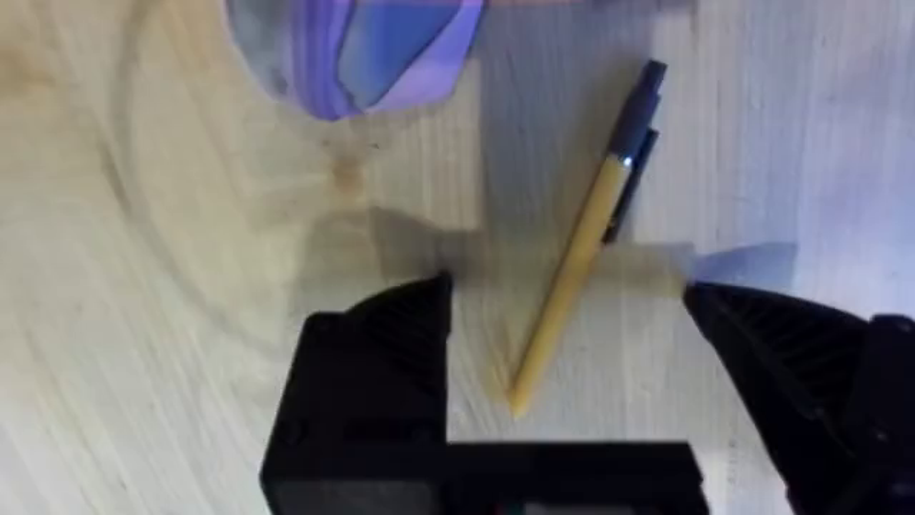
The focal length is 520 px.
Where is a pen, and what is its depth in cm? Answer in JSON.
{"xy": [634, 138], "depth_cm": 18.0}
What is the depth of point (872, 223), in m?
0.198
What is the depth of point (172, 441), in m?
0.233
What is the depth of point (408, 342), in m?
0.149
